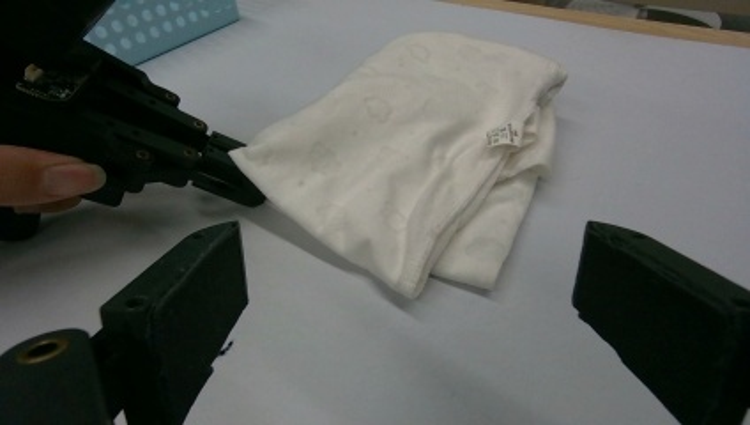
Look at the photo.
Estimate the real-world distance between the small white tag at pixel [503, 137] and the white cloth at pixel [381, 169].
Answer:
0.068 m
Looking at this photo, what's the depth of the small white tag at pixel [503, 137]?
Answer:
0.204 m
For a 0.3 m opening, is the white cloth at pixel [381, 169] narrow enough? (yes/no)
Answer:
Yes
Say the depth of the white cloth at pixel [381, 169].
Answer:
0.196 m
